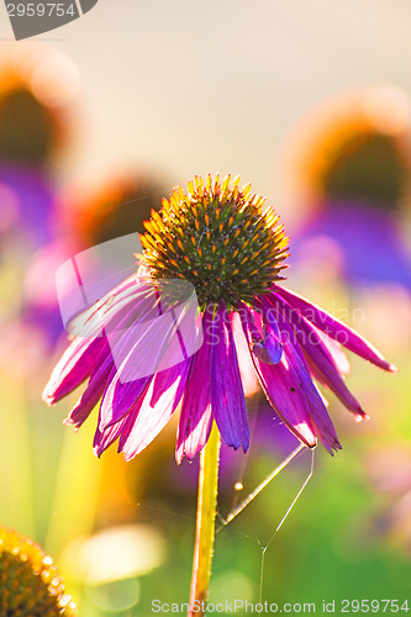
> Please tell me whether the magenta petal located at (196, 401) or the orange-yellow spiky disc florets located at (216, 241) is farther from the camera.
The orange-yellow spiky disc florets.
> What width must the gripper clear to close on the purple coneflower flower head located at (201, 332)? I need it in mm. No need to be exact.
Roughly 61 millimeters.
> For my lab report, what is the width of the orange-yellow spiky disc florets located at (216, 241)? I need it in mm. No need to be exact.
Roughly 33 millimeters.
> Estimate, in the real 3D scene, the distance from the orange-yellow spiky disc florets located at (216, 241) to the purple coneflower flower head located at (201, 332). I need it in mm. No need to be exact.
Roughly 29 millimeters.
